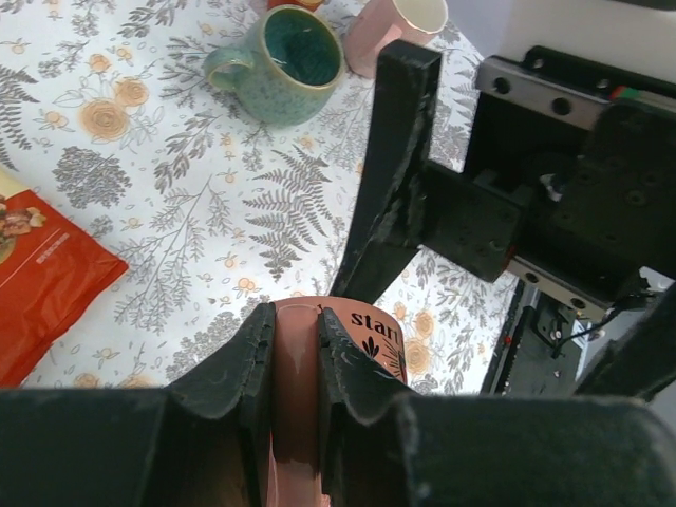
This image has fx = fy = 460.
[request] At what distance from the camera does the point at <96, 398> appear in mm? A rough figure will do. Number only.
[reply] 33
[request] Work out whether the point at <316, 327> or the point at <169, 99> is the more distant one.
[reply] point at <169, 99>
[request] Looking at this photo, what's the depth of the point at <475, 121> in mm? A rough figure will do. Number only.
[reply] 182
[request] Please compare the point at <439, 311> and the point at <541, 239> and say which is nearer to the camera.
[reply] point at <541, 239>
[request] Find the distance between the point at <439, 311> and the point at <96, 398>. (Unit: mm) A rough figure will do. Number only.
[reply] 560
